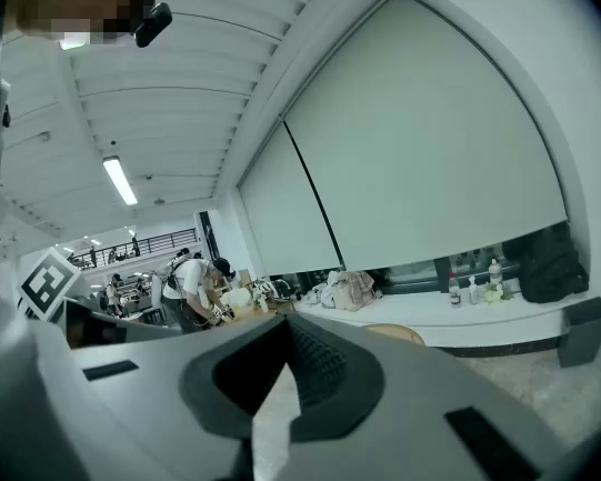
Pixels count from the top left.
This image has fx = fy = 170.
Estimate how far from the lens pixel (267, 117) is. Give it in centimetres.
The camera is 170.3 cm from pixel (267, 117).
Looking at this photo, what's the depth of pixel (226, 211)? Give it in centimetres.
Roughly 334.7 cm.
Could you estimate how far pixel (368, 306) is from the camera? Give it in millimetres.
It's roughly 1398 mm from the lens.
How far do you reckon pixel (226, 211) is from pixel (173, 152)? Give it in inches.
It's about 64.3 in.
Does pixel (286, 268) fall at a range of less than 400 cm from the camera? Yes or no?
Yes
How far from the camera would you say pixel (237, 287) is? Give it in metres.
Looks like 3.761 m.
